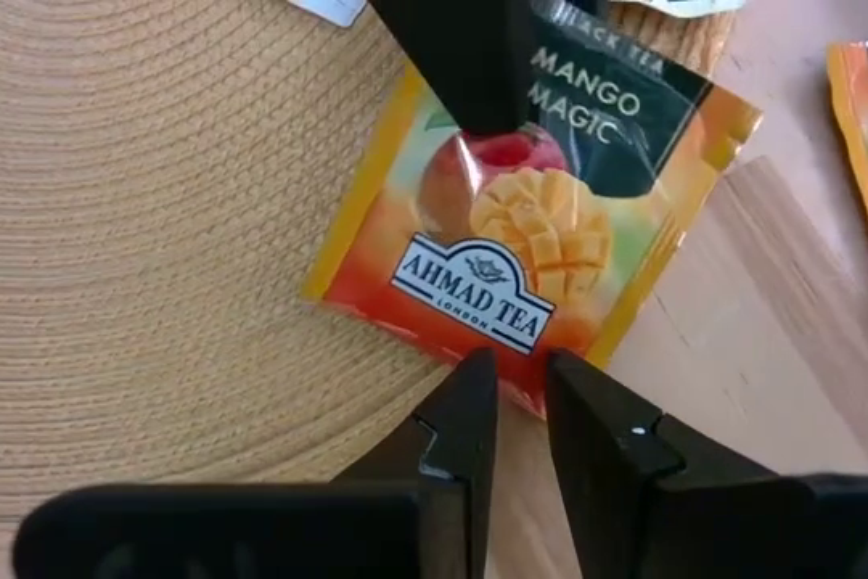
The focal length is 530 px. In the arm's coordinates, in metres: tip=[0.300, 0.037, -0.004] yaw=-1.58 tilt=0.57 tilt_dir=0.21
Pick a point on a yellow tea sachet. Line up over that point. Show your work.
Yellow tea sachet: at (505, 235)
Spot straight below the gripper: (528, 378)
Offset right in the image ≈ -0.003 m
Offset up in the image ≈ 0.028 m
Image right, in the arm's axes = (cos(yaw), sin(yaw)) = (cos(-1.58), sin(-1.58)) = (-0.009, -1.000)
Image up, in the arm's axes = (-sin(yaw), cos(yaw)) = (1.000, -0.009)
Move = offset right × image right + offset up × image up = -0.003 × (-0.009, -1.000) + 0.028 × (1.000, -0.009) = (0.028, 0.003) m
New position = tip + move = (0.300, 0.037) + (0.028, 0.003) = (0.328, 0.040) m
Distance to move = √(0.028² + 0.003²) = 0.028 m
Lined up already (within 0.02 m)? 0.028 ≥ 0.02, so no
